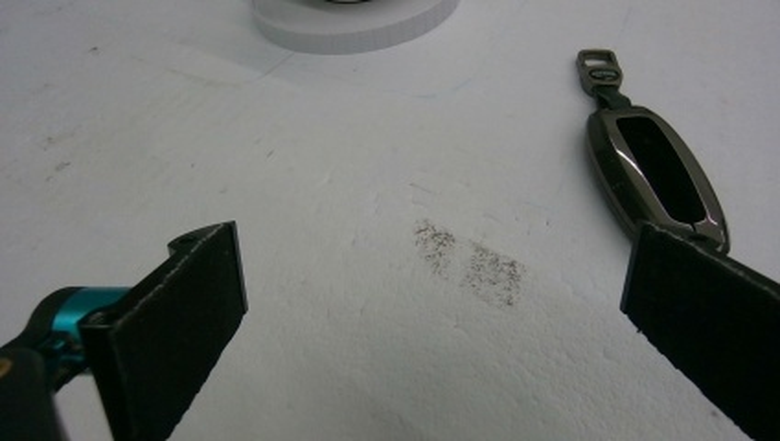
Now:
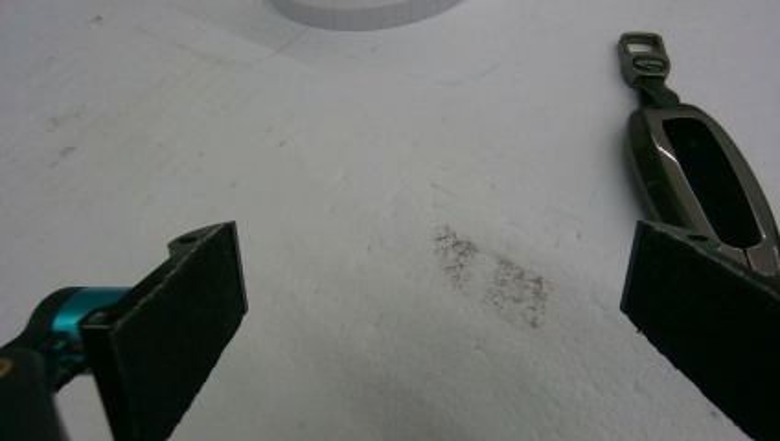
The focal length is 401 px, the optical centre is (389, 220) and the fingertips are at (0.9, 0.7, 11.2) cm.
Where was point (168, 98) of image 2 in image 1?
[161, 116]
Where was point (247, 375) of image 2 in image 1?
[237, 362]
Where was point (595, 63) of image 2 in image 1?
[556, 76]
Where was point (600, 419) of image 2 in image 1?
[573, 384]
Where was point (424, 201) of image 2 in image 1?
[404, 199]
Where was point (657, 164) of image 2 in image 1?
[618, 165]
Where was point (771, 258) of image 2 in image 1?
[716, 231]
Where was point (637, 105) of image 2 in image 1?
[594, 109]
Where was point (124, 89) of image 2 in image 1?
[118, 109]
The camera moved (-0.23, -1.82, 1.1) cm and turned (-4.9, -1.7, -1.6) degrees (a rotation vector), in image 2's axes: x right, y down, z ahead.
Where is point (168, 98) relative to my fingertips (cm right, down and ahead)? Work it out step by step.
In image 1: (161, 116)
Lens distortion: small
With the camera's turn undone = (161, 116) rotated by (4.9, 1.7, 1.6) degrees = (174, 74)
Parallax in y = 74 − 98 = -24 px
Pixels from centre = 74 − 220 = -146 px
Depth = (focal length × move down − pixels from centre × move ahead) / parallax = (401 × (-1.82) − (-146) × 1.1) / (-24) = (-729.82 − (-160.6)) / (-24) = -569.22 / (-24) = 23.7 cm
Right of the camera ≈ -13.2 cm
Down from the camera ≈ -7.3 cm
From the fingertips = (right, down, depth) − fingertips = (-13.2, -7.3, 23.7) − (0.9, 0.7, 11.2) = (-14.1, -8.0, 12.5) cm
Between the fingers? no
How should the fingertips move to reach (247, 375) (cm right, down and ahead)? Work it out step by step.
In image 1: (237, 362)
Lens distortion: small
With the camera's turn undone = (237, 362) rotated by (4.9, 1.7, 1.6) degrees = (251, 319)
Parallax in y = 319 − 375 = -56 px
Pixels from centre = 319 − 220 = 99 px
Depth = (focal length × move down − pixels from centre × move ahead) / parallax = (401 × (-1.82) − 99 × 1.1) / (-56) = (-729.82 − 108.9) / (-56) = -838.72 / (-56) = 15.0 cm
Right of the camera = (x − centre x) × depth / focal length = (247 − 389) × 15.0 / 401 = -5.3 cm
Down from the camera = (y − centre y) × depth / focal length = (375 − 220) × 15.0 / 401 = 5.8 cm
From the fingertips = (right, down, depth) − fingertips = (-5.3, 5.8, 15.0) − (0.9, 0.7, 11.2) = (-6.2, 5.1, 3.8) cm
Between the fingers? no
